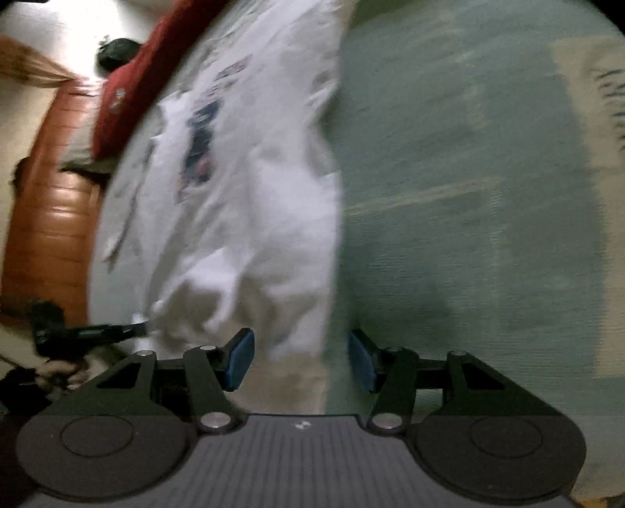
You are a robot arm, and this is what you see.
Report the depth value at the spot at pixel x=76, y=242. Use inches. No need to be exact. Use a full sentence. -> The spot at pixel x=76, y=242 has a depth from the camera of 44 in.
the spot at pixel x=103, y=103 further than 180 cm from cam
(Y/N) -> N
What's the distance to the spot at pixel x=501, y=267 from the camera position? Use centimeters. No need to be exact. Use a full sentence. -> The camera is separated from the spot at pixel x=501, y=267 by 10 cm.
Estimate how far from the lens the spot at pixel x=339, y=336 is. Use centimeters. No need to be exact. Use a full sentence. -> Relative to the camera, the spot at pixel x=339, y=336 sits at a depth of 15 cm.
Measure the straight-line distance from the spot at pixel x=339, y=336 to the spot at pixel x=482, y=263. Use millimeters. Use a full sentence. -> A straight line from the spot at pixel x=339, y=336 to the spot at pixel x=482, y=263 would be 79 mm long.
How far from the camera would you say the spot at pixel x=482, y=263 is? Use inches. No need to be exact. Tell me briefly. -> The spot at pixel x=482, y=263 sits 4 in from the camera.
